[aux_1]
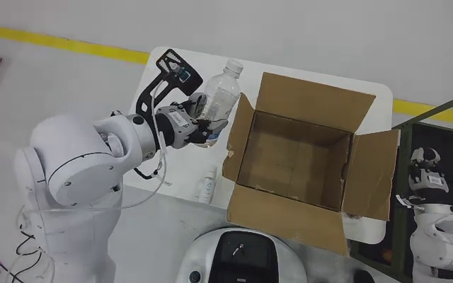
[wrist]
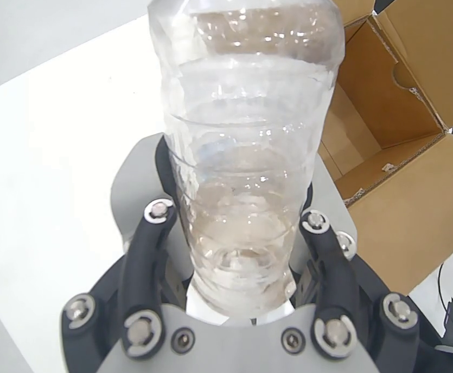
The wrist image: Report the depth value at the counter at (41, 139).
47.6 centimeters
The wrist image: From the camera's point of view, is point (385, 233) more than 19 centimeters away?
yes
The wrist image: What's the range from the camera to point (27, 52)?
108.1 centimeters
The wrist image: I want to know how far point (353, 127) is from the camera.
53.5 centimeters
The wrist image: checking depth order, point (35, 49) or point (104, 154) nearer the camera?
point (104, 154)
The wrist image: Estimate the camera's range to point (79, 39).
111.0 centimeters
